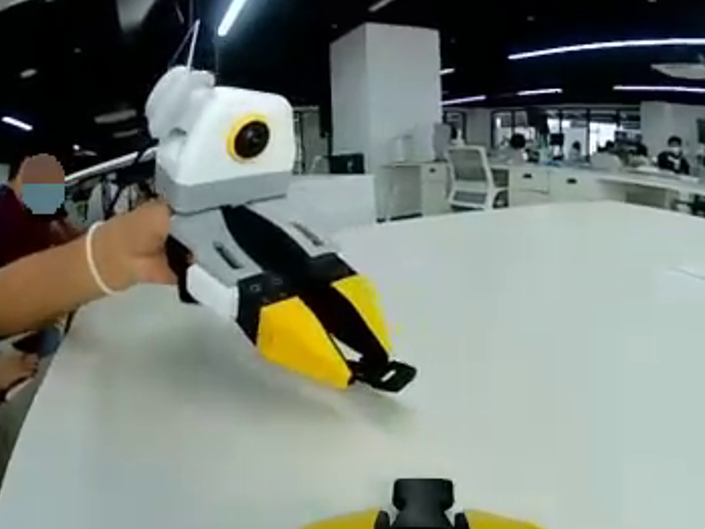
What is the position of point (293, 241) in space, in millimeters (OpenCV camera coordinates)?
(-35, -14, 251)

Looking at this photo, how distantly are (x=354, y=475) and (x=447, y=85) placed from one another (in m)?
6.259

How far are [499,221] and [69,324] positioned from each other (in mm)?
646

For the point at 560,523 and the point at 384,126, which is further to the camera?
the point at 384,126

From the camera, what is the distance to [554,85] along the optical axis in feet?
16.604

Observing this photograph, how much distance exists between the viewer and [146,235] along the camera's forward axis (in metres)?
0.251

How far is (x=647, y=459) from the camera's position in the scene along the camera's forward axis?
129mm

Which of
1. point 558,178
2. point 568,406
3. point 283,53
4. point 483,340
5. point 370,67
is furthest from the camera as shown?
point 283,53

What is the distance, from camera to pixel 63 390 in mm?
248

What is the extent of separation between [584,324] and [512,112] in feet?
19.103

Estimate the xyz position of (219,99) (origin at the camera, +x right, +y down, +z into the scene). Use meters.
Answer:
(-0.075, -0.091, 0.213)

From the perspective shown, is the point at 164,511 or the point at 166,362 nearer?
the point at 164,511

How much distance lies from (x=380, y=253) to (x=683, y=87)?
6.422 meters

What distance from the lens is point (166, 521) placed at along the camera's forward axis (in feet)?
0.437

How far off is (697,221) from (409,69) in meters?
4.919

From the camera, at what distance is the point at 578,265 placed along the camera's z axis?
1.339ft

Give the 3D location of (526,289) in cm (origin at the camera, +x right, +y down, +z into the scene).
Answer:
(14.9, 2.0, 34.6)

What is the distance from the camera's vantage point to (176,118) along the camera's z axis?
21.9 centimetres

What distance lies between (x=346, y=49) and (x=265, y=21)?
3.750ft

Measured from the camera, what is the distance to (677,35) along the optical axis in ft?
10.983

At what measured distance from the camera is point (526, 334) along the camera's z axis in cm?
26.1

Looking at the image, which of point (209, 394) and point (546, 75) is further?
point (546, 75)

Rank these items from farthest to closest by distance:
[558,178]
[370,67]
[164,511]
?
[370,67] → [558,178] → [164,511]
